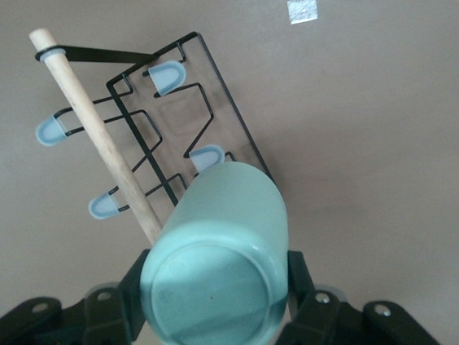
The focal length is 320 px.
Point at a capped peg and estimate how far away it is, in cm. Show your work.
Pixel: (207, 158)
Edges: (193, 163), (222, 149)
Size in the image = √((222 − 193)² + (163 − 149)²) = 32 px
Actual size ≈ 2.5 cm
Depth = focal length × actual size ÷ size in the image = 320 × 2.5 ÷ 32 = 25.0 cm
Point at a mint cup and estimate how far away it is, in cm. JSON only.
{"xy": [216, 272], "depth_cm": 11.8}
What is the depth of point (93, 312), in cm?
10.4
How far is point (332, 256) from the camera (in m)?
0.409
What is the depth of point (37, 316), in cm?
10.1
